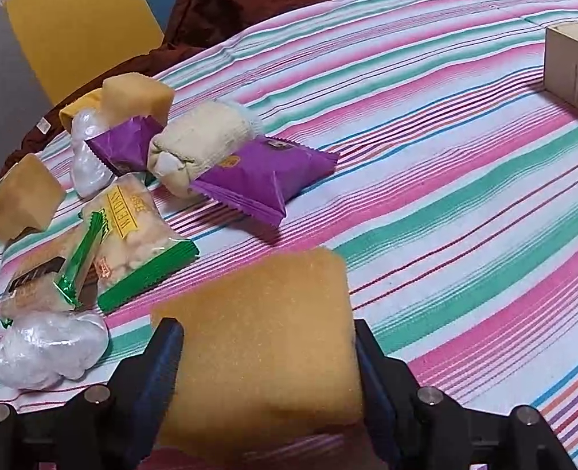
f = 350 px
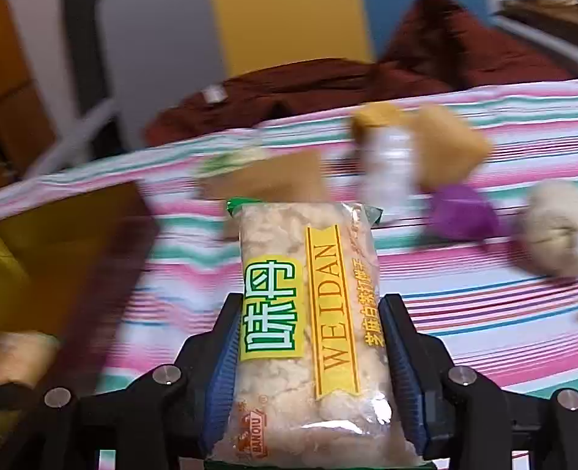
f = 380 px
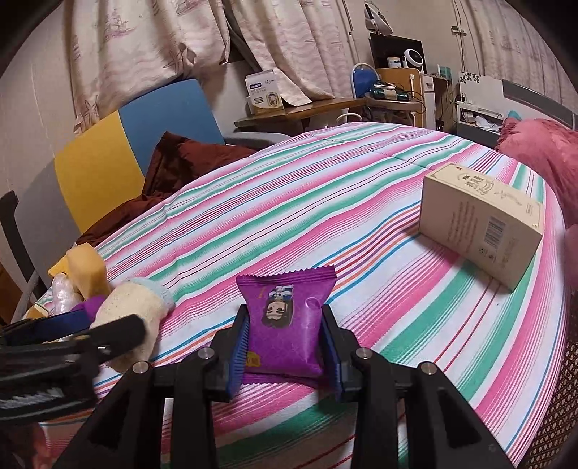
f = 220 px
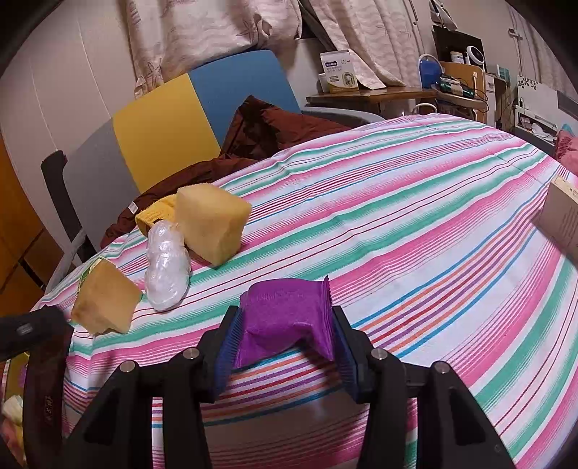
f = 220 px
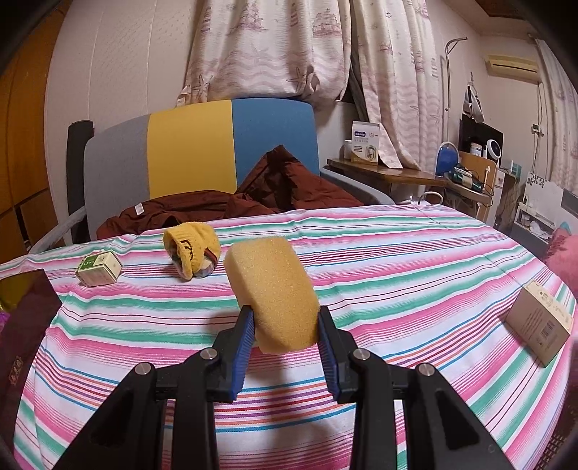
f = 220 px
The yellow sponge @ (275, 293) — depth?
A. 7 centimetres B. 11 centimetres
B.
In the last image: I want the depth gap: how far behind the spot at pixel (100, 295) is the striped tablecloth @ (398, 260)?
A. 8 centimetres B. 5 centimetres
A.
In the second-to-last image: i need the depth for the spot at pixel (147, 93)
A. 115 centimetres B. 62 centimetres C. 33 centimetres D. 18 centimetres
B.
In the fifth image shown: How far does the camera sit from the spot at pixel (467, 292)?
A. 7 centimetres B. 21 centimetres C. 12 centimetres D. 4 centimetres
B.
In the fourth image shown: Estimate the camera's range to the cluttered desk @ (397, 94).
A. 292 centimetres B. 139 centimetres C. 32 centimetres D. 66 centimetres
D.
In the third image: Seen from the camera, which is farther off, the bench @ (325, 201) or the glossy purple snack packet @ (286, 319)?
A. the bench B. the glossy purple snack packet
A.
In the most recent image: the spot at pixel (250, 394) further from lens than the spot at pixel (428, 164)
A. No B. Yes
A.
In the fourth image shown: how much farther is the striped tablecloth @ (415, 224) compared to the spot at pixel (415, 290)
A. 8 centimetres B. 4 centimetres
B.
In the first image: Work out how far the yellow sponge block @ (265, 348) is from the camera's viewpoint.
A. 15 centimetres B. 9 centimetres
B.
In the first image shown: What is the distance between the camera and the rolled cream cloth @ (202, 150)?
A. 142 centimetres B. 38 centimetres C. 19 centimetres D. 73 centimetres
C.
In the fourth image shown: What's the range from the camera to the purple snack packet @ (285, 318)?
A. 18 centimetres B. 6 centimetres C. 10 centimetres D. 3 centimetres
C.
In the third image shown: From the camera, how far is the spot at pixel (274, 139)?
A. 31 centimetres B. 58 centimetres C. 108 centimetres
B.
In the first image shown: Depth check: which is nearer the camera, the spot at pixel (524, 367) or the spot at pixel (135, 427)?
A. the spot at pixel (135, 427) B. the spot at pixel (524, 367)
A.
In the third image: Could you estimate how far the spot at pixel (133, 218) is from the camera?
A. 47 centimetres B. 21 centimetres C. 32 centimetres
A.
